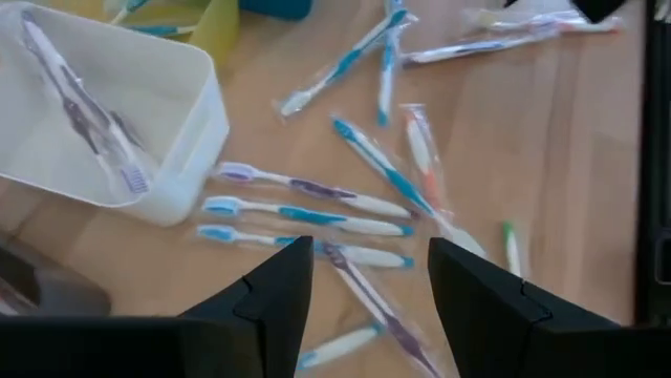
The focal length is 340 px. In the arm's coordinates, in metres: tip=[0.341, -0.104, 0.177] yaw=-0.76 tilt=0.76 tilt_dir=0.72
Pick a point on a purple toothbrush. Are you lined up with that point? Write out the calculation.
Purple toothbrush: pixel (358, 281)
Spot straight below the gripper: (334, 304)
Error right in the picture ≈ 0.018 m
Error up in the picture ≈ 0.017 m
Picture right, in the arm's axes = (cos(yaw), sin(yaw)) = (cos(-0.76), sin(-0.76)) = (0.725, -0.689)
Picture up, in the arm's axes = (-sin(yaw), cos(yaw)) = (0.689, 0.725)
Move = error right × picture right + error up × picture up = 0.018 × (0.725, -0.689) + 0.017 × (0.689, 0.725) = (0.025, 0.000) m
Goal = tip + move = (0.341, -0.104) + (0.025, 0.000) = (0.366, -0.104) m
Distance to move = √(0.025² + 0.000²) = 0.025 m
Lined up (within 0.02 m)? 0.025 ≥ 0.02, so no
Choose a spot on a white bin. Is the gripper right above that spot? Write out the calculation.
White bin: pixel (148, 74)
Spot straight below the gripper: (334, 304)
Error right in the picture ≈ -0.168 m
Error up in the picture ≈ 0.188 m
Picture right, in the arm's axes = (cos(yaw), sin(yaw)) = (cos(-0.76), sin(-0.76)) = (0.725, -0.689)
Picture up, in the arm's axes = (-sin(yaw), cos(yaw)) = (0.689, 0.725)
Move = error right × picture right + error up × picture up = -0.168 × (0.725, -0.689) + 0.188 × (0.689, 0.725) = (0.008, 0.252) m
Goal = tip + move = (0.341, -0.104) + (0.008, 0.252) = (0.349, 0.148) m
Distance to move = √(0.008² + 0.252²) = 0.252 m
Lined up (within 0.02 m)? 0.252 ≥ 0.02, so no
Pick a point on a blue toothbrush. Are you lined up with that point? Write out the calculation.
Blue toothbrush: pixel (299, 99)
Spot straight below the gripper: (334, 304)
Error right in the picture ≈ -0.036 m
Error up in the picture ≈ 0.196 m
Picture right, in the arm's axes = (cos(yaw), sin(yaw)) = (cos(-0.76), sin(-0.76)) = (0.725, -0.689)
Picture up, in the arm's axes = (-sin(yaw), cos(yaw)) = (0.689, 0.725)
Move = error right × picture right + error up × picture up = -0.036 × (0.725, -0.689) + 0.196 × (0.689, 0.725) = (0.109, 0.167) m
Goal = tip + move = (0.341, -0.104) + (0.109, 0.167) = (0.450, 0.063) m
Distance to move = √(0.109² + 0.167²) = 0.199 m
Lined up (within 0.02 m)? 0.199 ≥ 0.02, so no
